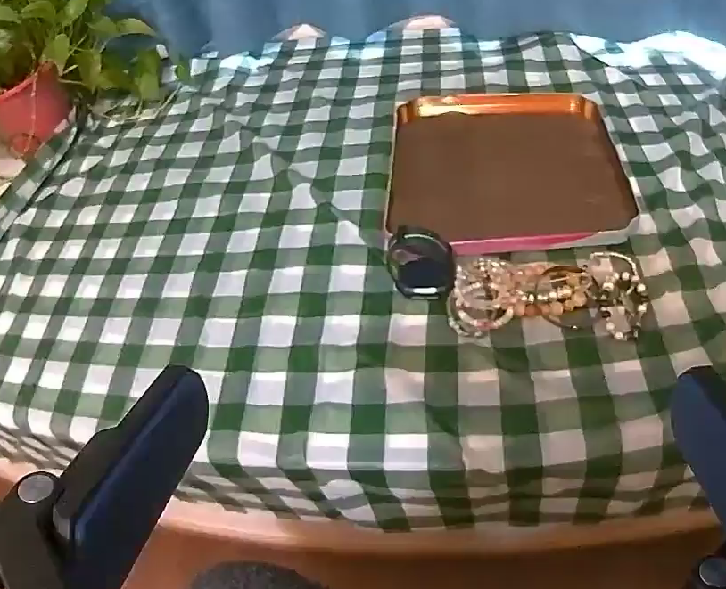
Next, the distance between the point at (70,278) and the point at (700,202). Report lengths in mm.
=> 707 millimetres.
What distance separates the point at (631,369) from the camera? Report lengths in mm.
=> 407 millimetres.
What's the distance from my viewpoint to the point at (280,470)? Report lengths in mm.
=> 418 millimetres.
Say whether the point at (111,117) is located less than 390 millimetres from the camera that shot this.
=> No.
Is it more than 1000 millimetres from the camera to the point at (70,278)?
=> No.
In three-dimensional space, how far apart are the point at (649,174) and the point at (111,117)? Report lengths in mm.
=> 792 millimetres.
